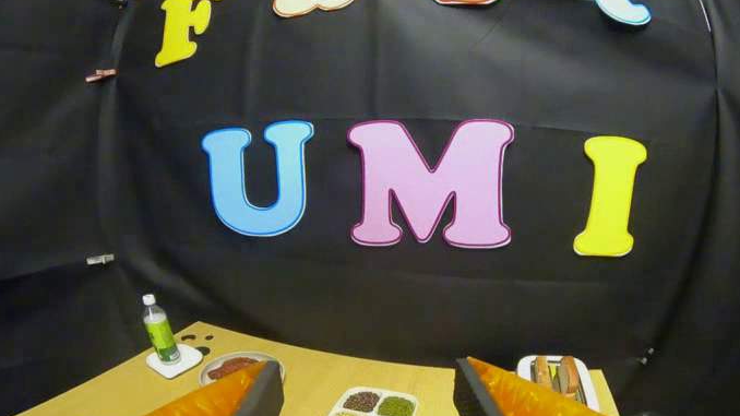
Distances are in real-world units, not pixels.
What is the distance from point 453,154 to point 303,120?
1.100 ft

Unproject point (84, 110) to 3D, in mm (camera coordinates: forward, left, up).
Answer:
(855, 935, 380)

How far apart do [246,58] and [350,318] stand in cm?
78.1

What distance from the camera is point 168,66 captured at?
33.11 inches

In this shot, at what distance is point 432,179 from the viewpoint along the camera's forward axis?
0.71 m

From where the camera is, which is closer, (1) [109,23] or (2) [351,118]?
(2) [351,118]

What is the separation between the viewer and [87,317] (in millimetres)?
882

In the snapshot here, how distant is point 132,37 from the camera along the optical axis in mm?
864

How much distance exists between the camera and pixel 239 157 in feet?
2.73

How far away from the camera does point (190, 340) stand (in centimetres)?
87.3

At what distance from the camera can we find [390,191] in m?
0.74

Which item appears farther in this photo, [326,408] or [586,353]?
[586,353]

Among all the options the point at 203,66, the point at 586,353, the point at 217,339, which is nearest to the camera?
the point at 586,353

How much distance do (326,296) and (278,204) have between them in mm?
282

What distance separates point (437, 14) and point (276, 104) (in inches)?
16.56

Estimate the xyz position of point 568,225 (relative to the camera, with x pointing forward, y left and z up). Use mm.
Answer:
(652, -405, -37)

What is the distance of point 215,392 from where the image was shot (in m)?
0.11

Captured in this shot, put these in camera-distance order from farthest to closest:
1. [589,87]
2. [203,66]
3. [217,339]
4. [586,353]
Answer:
[217,339] > [203,66] > [586,353] > [589,87]

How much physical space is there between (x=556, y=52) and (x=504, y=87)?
0.475ft

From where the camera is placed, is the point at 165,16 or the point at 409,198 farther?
the point at 165,16

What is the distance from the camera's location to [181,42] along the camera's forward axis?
80.8 cm

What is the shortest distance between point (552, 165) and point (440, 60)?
32.5cm

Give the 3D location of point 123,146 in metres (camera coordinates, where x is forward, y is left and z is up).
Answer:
(0.964, 0.809, 0.241)
